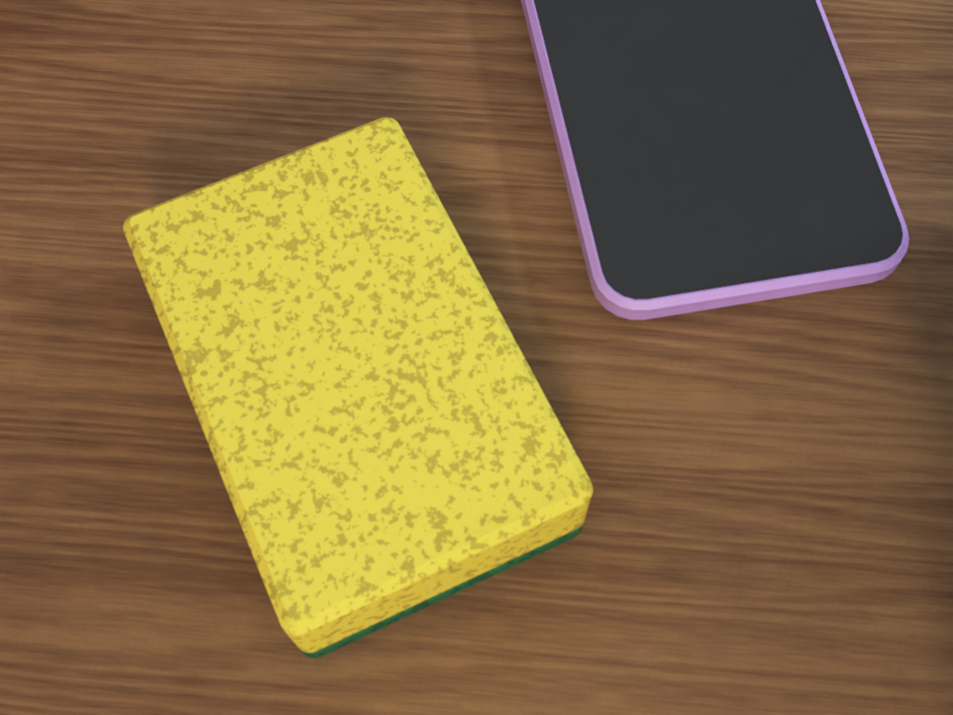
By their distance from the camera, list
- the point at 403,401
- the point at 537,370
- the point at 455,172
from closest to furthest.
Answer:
the point at 403,401 → the point at 537,370 → the point at 455,172

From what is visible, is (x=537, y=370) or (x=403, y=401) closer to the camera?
(x=403, y=401)

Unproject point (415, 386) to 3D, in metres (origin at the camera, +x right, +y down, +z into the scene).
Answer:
(-0.012, 0.006, 0.230)

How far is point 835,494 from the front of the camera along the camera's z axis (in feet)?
0.821

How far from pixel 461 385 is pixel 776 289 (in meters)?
0.083

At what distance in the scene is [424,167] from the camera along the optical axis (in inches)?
11.24

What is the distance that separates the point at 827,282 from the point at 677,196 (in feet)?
0.132

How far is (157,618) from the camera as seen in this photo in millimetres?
240

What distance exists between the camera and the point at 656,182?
0.274 meters

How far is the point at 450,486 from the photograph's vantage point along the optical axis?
222mm

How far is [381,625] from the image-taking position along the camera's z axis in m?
0.235

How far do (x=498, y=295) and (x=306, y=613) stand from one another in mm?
93

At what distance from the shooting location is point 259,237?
24.5 centimetres

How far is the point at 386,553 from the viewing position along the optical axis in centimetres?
21.6

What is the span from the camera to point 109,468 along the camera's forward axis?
253 mm

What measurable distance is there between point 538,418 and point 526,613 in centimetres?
4.4

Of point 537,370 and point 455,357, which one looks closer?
point 455,357

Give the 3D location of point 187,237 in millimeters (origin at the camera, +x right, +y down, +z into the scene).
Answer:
(-62, -26, 245)

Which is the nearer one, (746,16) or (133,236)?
(133,236)

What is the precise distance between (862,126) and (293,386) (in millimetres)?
154

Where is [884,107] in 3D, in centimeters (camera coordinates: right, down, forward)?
(10.5, -6.4, 29.2)

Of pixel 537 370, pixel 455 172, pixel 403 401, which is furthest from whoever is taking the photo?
pixel 455 172

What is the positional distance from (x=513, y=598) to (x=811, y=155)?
12.9 centimetres
